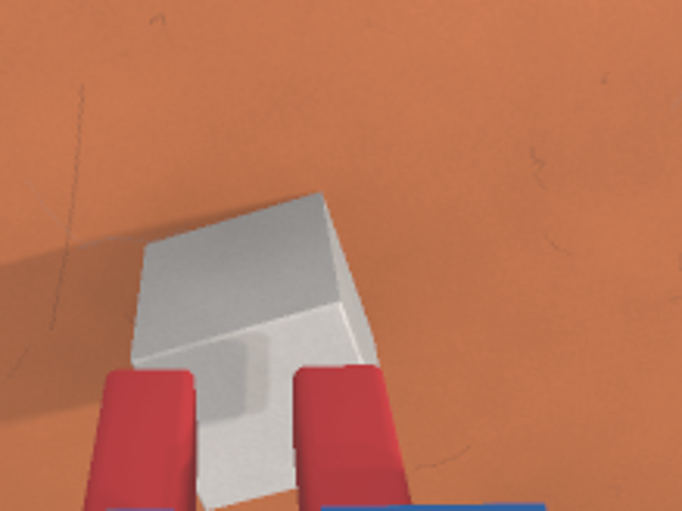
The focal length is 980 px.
[INFO] pixel column 521, row 160 z-depth: 6 inches
[INFO] camera depth of the block at pixel column 250, row 334: 5 inches
[INFO] dist pixel column 431, row 66 to the block at pixel column 250, row 334: 2 inches
[INFO] pixel column 596, row 387 depth from viewpoint: 7 inches
[INFO] real distance pixel column 38, row 17 to pixel column 583, row 48: 3 inches
[INFO] distance camera to pixel column 639, row 313: 6 inches
